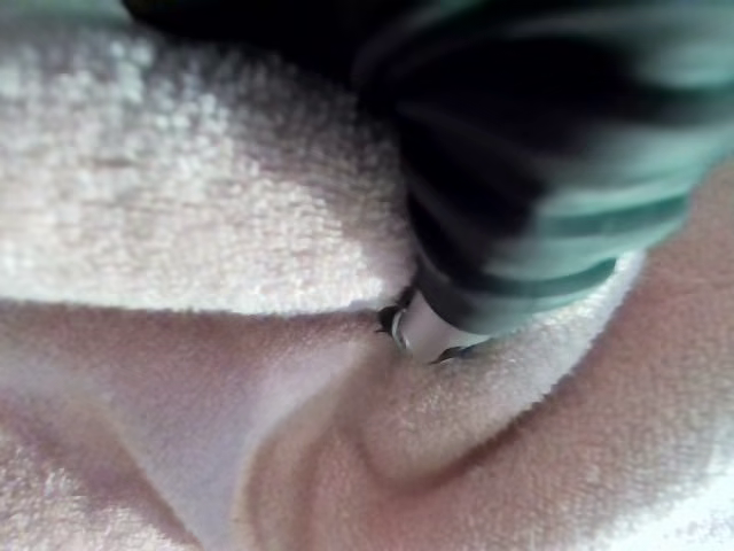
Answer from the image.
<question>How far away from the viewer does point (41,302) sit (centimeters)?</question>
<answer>~9.3 centimeters</answer>
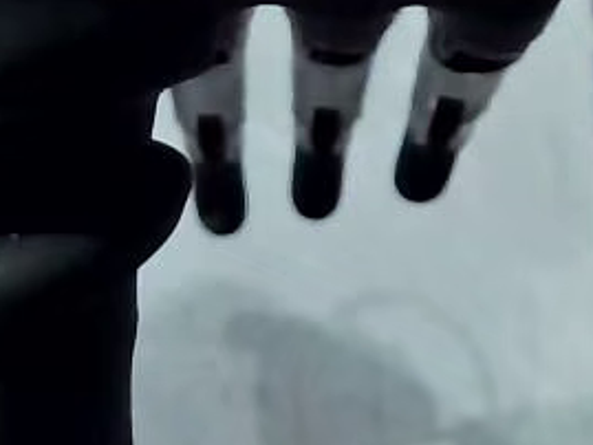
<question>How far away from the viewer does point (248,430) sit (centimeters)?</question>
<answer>~29.7 centimeters</answer>
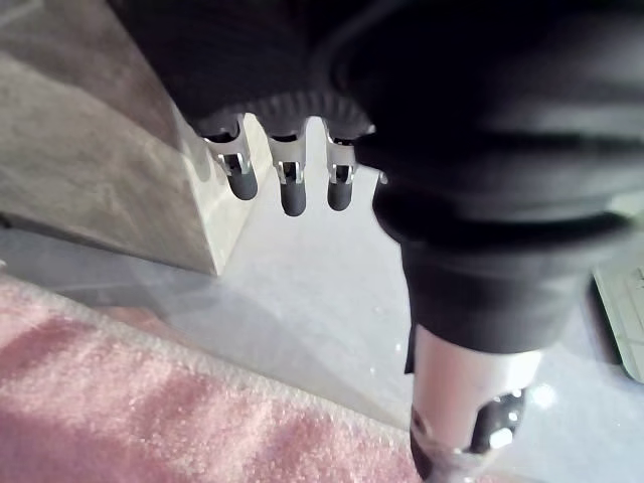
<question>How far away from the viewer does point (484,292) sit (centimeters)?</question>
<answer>~6.8 centimeters</answer>
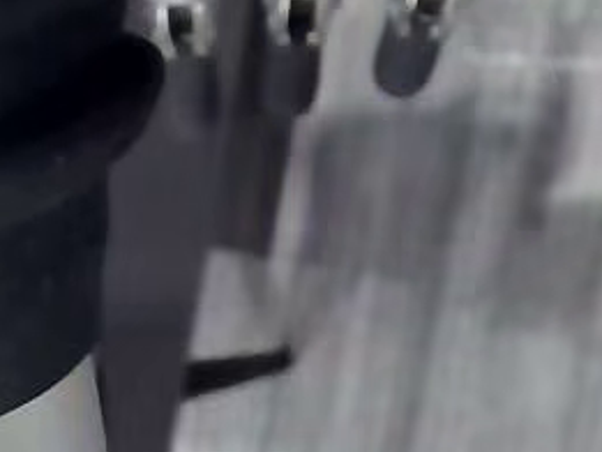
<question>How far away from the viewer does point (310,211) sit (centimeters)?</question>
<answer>~72.1 centimeters</answer>
